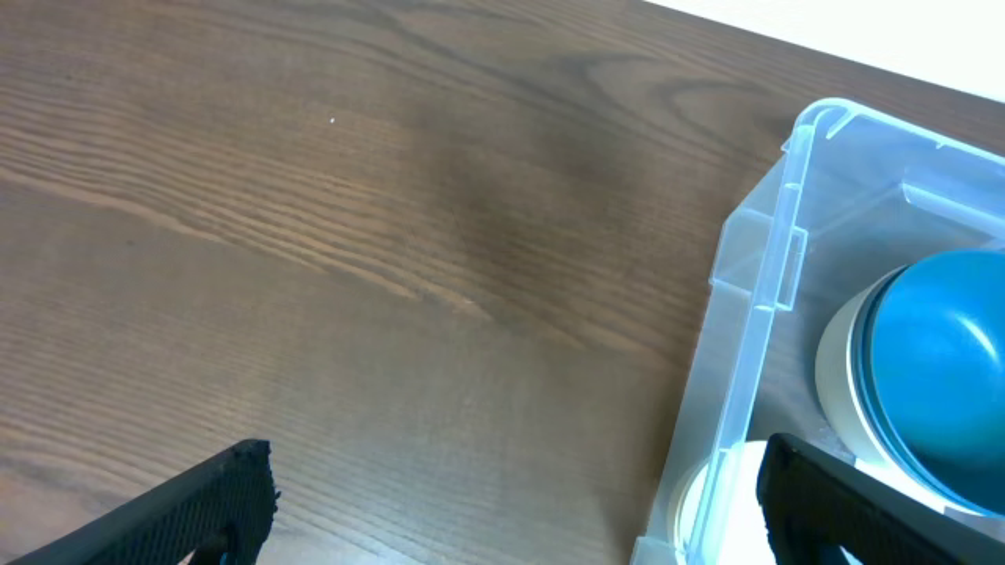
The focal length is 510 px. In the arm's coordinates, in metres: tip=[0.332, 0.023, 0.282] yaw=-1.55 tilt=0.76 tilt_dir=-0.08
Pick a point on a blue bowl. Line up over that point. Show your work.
Blue bowl: pixel (930, 330)
Where the gripper would land: (465, 446)
Offset right in the picture ≈ 0.348 m
Offset up in the picture ≈ 0.084 m
Picture right, in the arm's axes = (cos(yaw), sin(yaw)) = (cos(-1.55), sin(-1.55)) = (0.021, -1.000)
Picture up, in the arm's axes = (-sin(yaw), cos(yaw)) = (1.000, 0.021)
Move = offset right × picture right + offset up × picture up = 0.348 × (0.021, -1.000) + 0.084 × (1.000, 0.021) = (0.091, -0.346) m
Target = tip + move = (0.332, 0.023) + (0.091, -0.346) = (0.423, -0.323) m
Length of the move = √(0.091² + (-0.346)²) = 0.358 m
Lined up before moving (within 0.02 m)? 0.358 ≥ 0.02, so no
